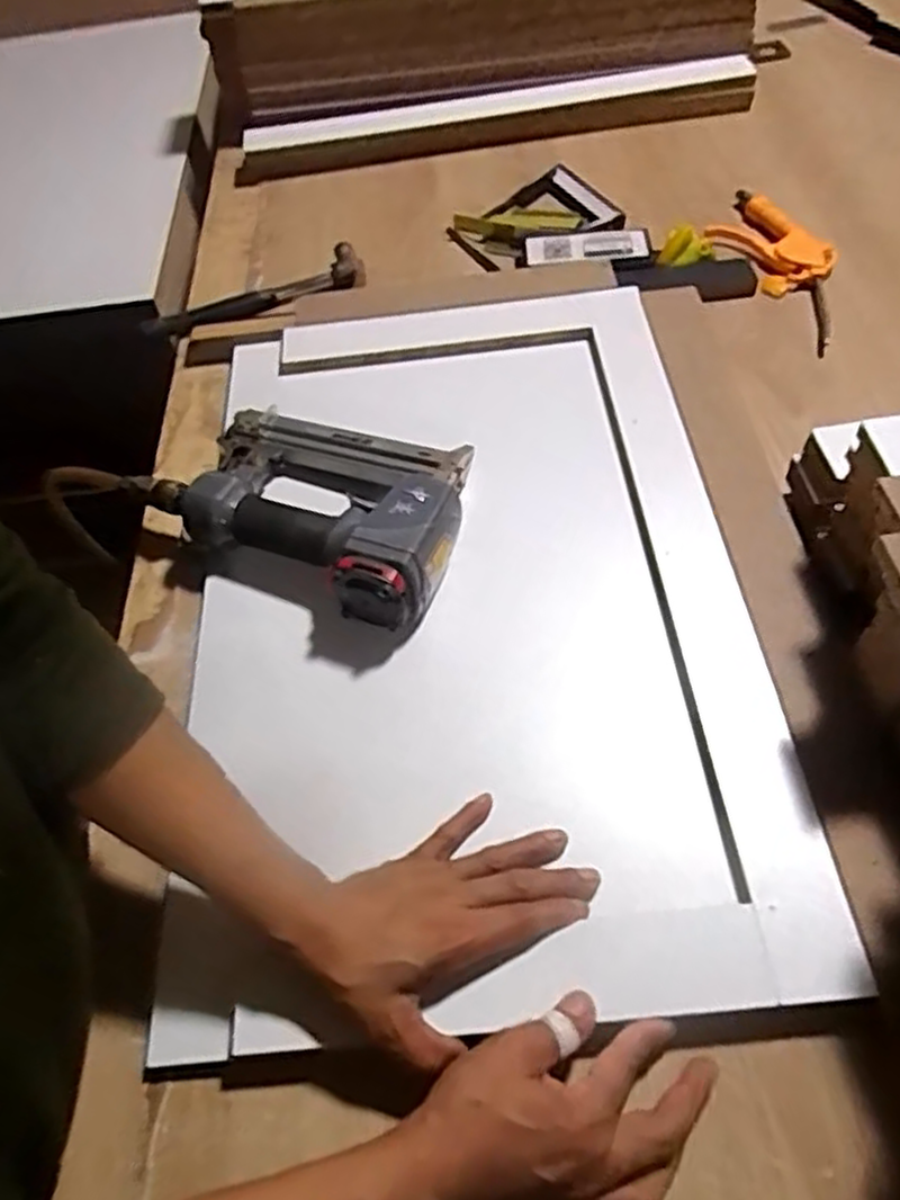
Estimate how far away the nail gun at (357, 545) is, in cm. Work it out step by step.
Opposite edges: (131, 483), (456, 543)
Actual span across the line of sight ≈ 25.2 cm
Apparent span = √((456 - 131)² + (543 - 483)²) = 330 px
Focal length ≈ 820 px
Distance = focal length · actual span / apparent span = 820 · 25.2 / 330 = 62.6 cm
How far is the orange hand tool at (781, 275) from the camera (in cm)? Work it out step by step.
Opposite edges: (706, 226), (826, 351)
Actual span across the line of sight ≈ 16.5 cm
Apparent span = √((826 - 706)² + (351 - 226)²) = 173 px
Distance = focal length · actual span / apparent span = 820 · 16.5 / 173 = 78.2 cm
